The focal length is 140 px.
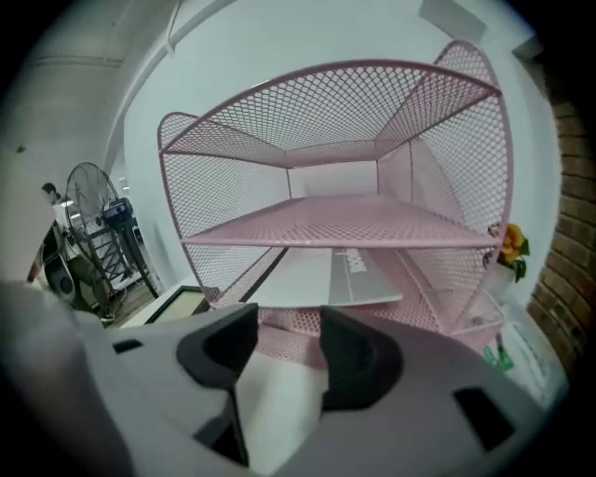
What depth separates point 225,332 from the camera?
0.182ft

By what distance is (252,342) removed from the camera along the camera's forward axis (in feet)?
0.25
